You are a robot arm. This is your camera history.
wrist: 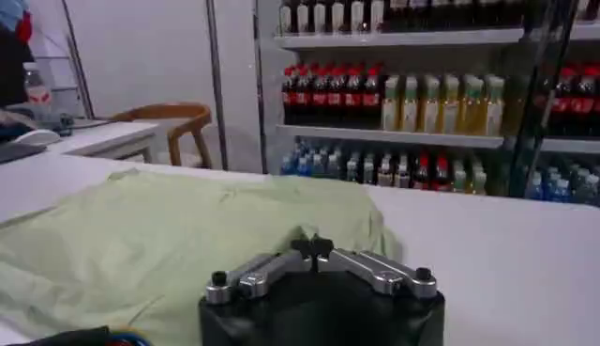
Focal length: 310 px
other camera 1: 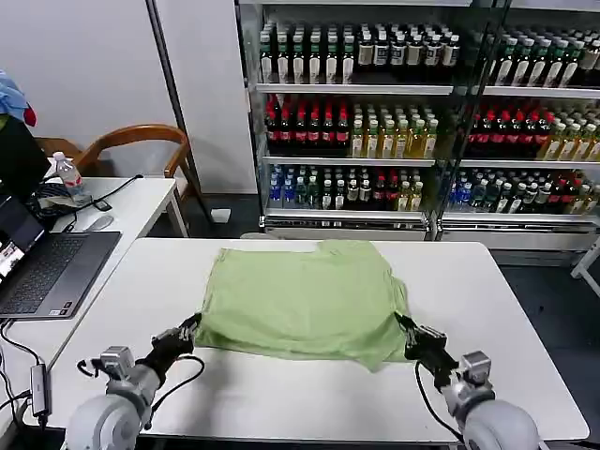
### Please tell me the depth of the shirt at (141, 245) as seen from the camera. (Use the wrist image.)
approx. 0.41 meters

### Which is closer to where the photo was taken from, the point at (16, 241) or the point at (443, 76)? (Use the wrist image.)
the point at (16, 241)

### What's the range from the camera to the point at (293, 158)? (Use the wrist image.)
approx. 1.46 meters

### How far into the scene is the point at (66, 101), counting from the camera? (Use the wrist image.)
approx. 2.42 meters

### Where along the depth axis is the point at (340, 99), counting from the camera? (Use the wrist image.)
approx. 1.26 meters

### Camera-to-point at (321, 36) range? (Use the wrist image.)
approx. 1.20 meters

